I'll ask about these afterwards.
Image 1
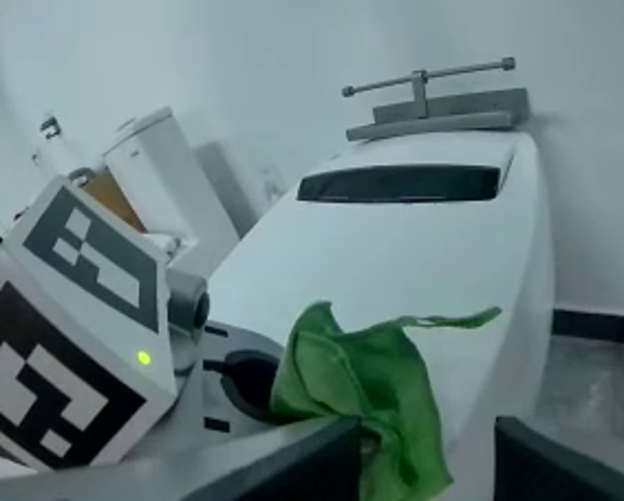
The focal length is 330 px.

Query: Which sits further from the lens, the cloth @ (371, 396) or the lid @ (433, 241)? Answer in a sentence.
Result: The lid is the more distant one.
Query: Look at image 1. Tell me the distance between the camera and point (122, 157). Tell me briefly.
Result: Estimated at 0.927 m.
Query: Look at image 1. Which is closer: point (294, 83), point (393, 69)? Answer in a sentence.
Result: Point (393, 69) sits closer.
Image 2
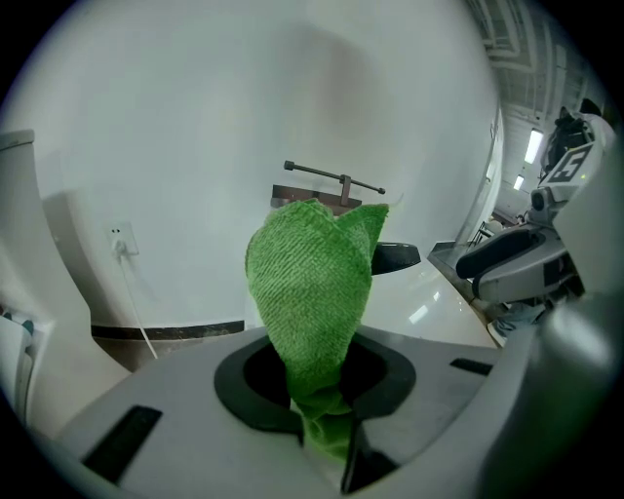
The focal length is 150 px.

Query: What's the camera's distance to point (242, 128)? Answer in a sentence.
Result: Its depth is about 0.227 m.
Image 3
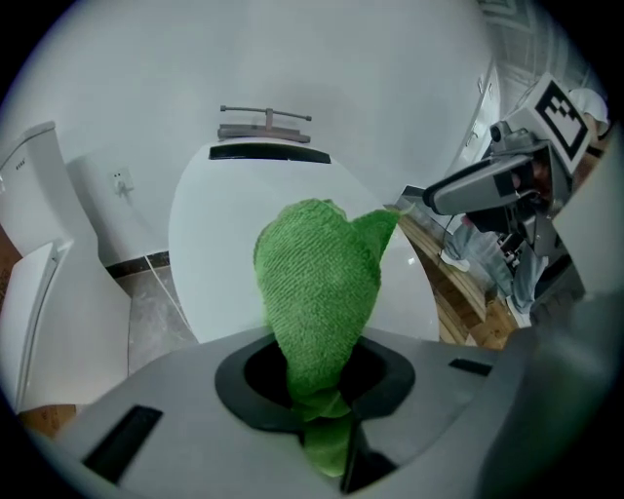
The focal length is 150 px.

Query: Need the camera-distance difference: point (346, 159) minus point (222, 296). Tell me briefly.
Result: 0.547 m behind.
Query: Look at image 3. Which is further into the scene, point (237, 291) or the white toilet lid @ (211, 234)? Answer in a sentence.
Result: The white toilet lid @ (211, 234) is farther.
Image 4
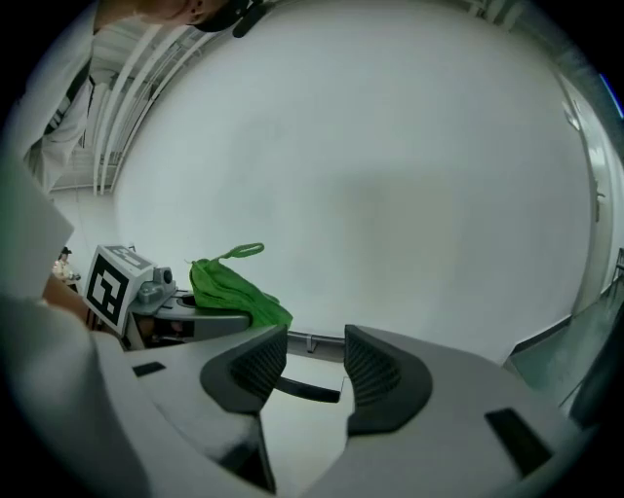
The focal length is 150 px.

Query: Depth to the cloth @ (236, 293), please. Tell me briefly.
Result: 0.147 m or so.
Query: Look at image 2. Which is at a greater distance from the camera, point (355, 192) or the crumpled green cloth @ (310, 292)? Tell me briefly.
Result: Point (355, 192), by depth.
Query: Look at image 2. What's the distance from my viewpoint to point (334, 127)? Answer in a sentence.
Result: That's 0.301 m.
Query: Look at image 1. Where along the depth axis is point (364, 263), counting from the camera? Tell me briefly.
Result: Approximately 0.335 m.
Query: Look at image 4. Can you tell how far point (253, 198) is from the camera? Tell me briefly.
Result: 0.544 m or so.
